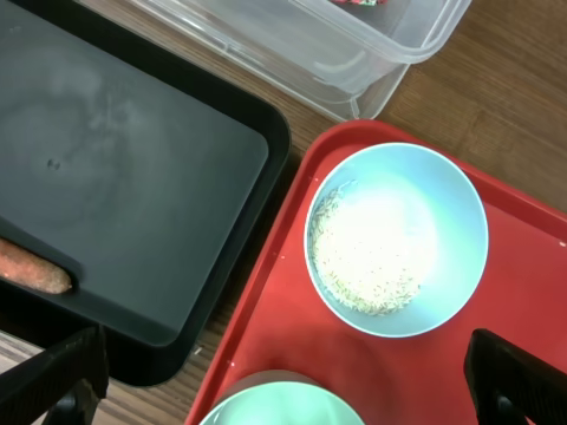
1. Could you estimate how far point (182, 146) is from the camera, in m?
0.262 m.
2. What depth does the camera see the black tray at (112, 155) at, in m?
0.257 m.
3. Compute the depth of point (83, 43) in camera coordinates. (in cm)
25.4 cm.
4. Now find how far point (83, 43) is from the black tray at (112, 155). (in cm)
7.6 cm.
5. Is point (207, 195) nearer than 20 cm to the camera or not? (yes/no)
No.
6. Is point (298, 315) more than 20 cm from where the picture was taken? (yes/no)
Yes.
